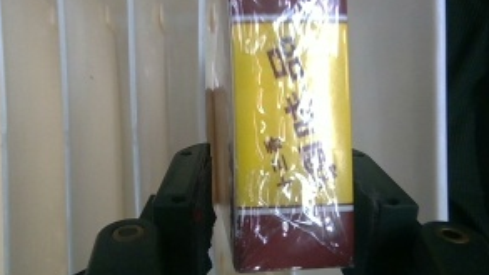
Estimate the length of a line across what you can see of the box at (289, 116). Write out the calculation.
Physical size ≈ 2.4 cm
Edge pixels: (234, 118), (351, 115)
Size in pixels = √((351 − 234)² + (118 − 115)²) = 117 px
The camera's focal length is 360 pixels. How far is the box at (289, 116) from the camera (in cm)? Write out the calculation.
Depth = focal length × physical size / size in pixels = 360 × 2.4 / 117 = 7.4 cm
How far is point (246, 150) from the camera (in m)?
0.071
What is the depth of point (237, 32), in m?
0.071
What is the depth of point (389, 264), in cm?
7.7
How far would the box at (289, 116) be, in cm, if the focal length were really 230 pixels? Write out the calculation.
Depth = focal length × physical size / size in pixels = 230 × 2.4 / 117 = 4.7 cm
